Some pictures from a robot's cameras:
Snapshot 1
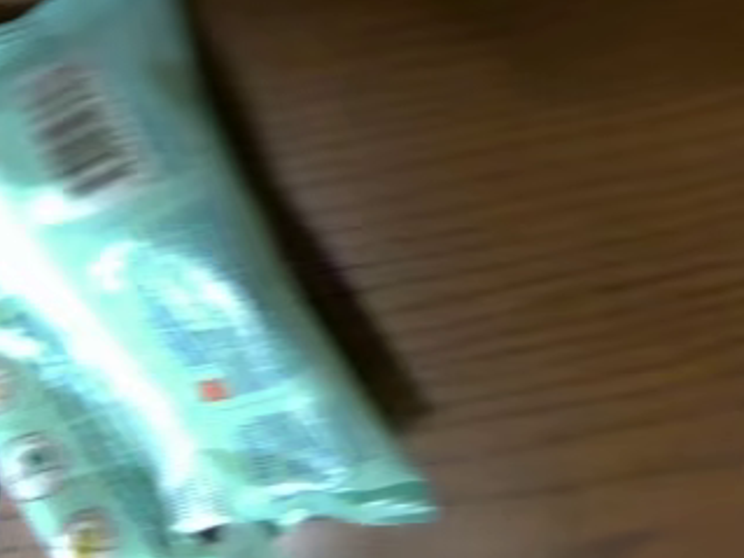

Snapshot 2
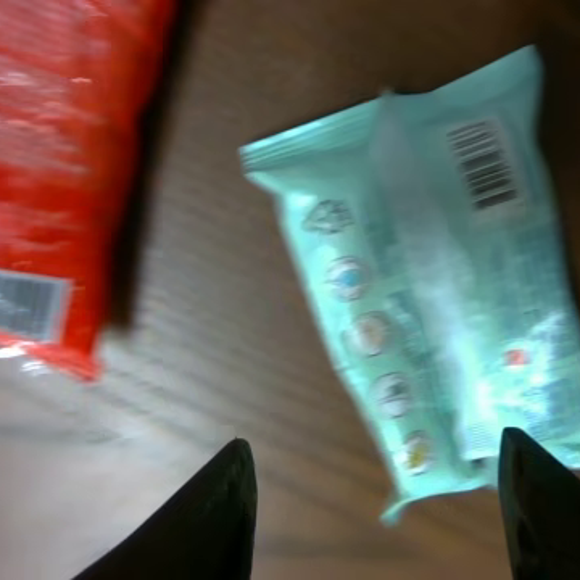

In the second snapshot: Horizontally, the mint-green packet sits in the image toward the right.
